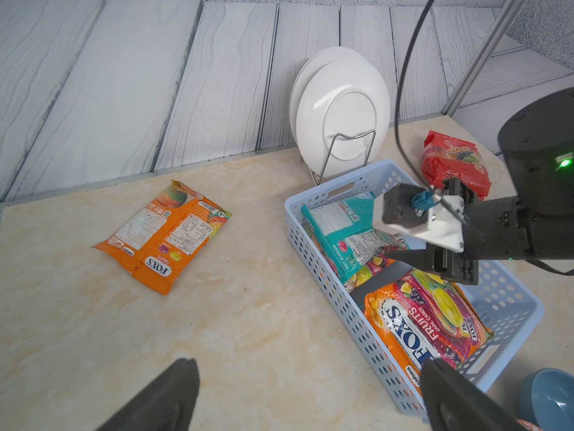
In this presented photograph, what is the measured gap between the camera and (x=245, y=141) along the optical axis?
554mm

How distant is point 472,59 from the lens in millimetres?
651

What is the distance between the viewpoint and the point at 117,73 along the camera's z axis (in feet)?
1.27

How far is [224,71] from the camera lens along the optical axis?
0.44 meters

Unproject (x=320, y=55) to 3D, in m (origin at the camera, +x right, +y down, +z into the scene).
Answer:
(0.060, -0.256, 0.423)

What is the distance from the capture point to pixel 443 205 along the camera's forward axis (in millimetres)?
217

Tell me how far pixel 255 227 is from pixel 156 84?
27.0 centimetres

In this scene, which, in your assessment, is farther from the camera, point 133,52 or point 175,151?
point 175,151

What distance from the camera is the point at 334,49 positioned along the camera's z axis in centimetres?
42.8

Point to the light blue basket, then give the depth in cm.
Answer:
(318, 260), 34.9 cm

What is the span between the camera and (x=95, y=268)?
1.239ft

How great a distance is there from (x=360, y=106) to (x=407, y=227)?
281mm

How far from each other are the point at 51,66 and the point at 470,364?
683 millimetres

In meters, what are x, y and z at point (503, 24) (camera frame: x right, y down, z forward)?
(0.541, -0.446, 0.589)

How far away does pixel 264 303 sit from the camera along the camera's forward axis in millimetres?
368

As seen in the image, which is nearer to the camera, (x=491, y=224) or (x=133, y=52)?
(x=491, y=224)

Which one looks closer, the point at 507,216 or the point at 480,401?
the point at 480,401

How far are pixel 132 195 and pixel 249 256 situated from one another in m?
0.24

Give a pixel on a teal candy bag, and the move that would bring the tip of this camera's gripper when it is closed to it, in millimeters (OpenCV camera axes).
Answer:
(340, 227), offset (80, -35, 287)
